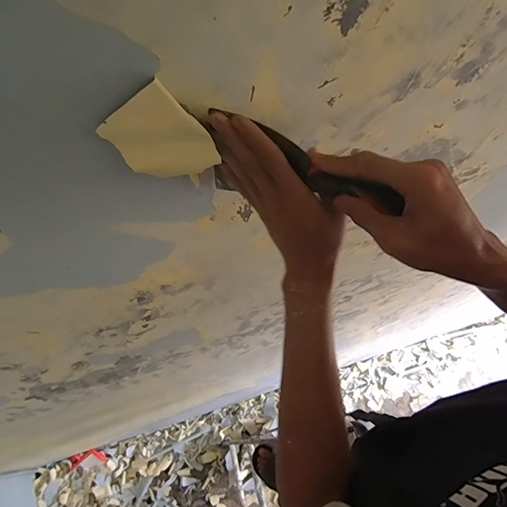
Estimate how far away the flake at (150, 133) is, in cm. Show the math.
Edges: (130, 98), (202, 173)
Real size ≈ 8.1 cm
Size in pixels = sqrt((202 - 130)^2 + (173 - 98)^2) = 104 px
Focal length ≈ 360 px
Depth = focal length * real size / size in pixels = 360 * 8.1 / 104 = 28.0 cm
